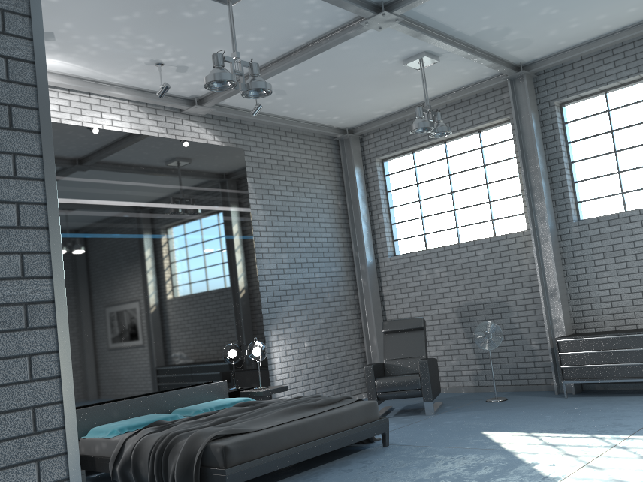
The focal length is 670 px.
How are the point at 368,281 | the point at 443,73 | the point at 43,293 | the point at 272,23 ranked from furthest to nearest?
1. the point at 368,281
2. the point at 443,73
3. the point at 272,23
4. the point at 43,293

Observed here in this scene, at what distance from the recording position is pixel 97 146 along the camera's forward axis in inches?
277

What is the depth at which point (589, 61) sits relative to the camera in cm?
787

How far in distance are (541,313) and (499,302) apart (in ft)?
1.91

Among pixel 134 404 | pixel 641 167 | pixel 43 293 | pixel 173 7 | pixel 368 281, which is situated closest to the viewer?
pixel 43 293

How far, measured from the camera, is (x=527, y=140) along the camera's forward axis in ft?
26.8

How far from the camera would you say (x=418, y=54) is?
7413 millimetres

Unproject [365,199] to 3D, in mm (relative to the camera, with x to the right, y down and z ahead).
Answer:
(658, -622, 9967)

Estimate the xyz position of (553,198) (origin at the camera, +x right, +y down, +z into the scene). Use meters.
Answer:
(2.84, -0.52, 8.16)

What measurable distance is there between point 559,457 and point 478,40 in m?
4.47

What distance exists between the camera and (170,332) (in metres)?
7.30

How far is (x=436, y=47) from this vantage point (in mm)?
7306

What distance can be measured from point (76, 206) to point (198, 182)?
1.59 m

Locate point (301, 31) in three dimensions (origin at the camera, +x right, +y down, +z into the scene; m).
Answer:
(-0.19, -2.03, 6.50)

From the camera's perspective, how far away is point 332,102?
8.74 metres

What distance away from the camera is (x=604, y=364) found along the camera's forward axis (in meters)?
7.20

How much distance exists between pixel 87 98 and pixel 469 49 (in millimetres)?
4181

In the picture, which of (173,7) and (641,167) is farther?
(641,167)

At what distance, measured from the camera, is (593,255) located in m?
7.82

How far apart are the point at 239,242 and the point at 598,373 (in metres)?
4.41

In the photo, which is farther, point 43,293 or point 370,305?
point 370,305

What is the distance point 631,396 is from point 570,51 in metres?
3.97

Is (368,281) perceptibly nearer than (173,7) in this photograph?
No
